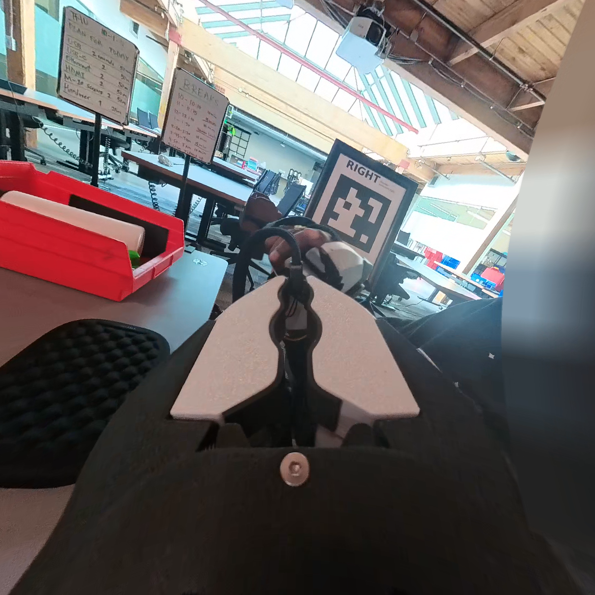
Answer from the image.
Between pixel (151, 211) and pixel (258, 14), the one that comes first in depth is pixel (151, 211).
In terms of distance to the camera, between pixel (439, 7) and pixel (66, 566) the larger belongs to pixel (439, 7).
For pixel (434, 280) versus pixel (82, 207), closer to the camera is pixel (82, 207).
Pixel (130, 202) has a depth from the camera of 0.498 m.
